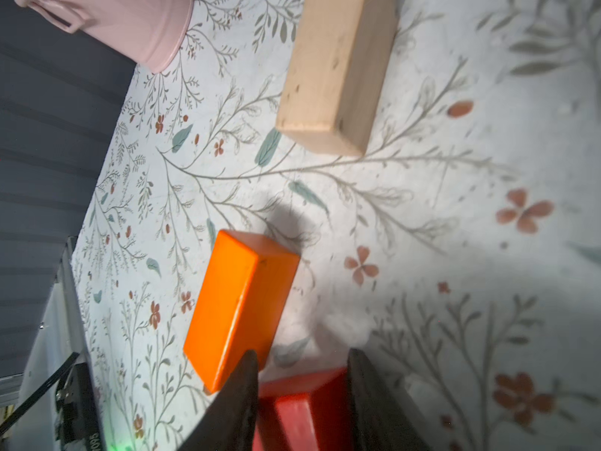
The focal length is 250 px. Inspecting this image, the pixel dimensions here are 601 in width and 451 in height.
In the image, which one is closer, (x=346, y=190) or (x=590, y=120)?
(x=590, y=120)

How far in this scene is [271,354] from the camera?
127mm

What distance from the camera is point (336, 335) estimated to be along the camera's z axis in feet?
0.351

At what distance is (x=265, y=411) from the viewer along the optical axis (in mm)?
88

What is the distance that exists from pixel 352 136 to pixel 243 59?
121 millimetres

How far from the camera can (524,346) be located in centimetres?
7.1

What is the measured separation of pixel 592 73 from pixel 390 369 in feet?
0.342

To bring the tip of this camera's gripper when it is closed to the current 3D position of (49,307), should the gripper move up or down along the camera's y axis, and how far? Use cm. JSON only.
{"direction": "down", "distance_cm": 7.0}

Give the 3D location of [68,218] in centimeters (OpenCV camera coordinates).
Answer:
(-35.2, -1.0, 39.2)

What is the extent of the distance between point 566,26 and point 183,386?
23.7 cm

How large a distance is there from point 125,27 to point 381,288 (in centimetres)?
27.8

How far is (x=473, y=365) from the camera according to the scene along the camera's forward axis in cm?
7.8

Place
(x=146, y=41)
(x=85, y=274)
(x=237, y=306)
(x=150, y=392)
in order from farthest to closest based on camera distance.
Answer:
(x=85, y=274) > (x=146, y=41) > (x=150, y=392) > (x=237, y=306)

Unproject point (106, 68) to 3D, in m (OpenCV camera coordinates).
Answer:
(-0.253, -0.191, 0.331)

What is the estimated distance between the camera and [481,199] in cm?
8.2

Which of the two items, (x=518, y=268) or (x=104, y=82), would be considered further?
(x=104, y=82)

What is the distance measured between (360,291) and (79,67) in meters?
0.421

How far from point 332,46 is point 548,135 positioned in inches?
2.91

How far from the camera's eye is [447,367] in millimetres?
82

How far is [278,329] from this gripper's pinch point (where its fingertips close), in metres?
0.033

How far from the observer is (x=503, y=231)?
0.077 m

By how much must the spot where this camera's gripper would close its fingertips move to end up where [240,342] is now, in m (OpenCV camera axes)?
(-0.028, -0.003, 0.013)

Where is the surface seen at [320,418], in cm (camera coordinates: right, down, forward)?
(0.6, 5.6, 8.0)

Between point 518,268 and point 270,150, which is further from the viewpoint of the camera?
point 270,150

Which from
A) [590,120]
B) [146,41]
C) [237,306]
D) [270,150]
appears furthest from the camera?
[146,41]

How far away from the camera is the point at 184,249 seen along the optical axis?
0.188 meters

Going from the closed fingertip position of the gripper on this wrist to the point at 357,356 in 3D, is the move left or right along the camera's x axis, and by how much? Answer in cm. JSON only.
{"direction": "right", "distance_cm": 1.9}
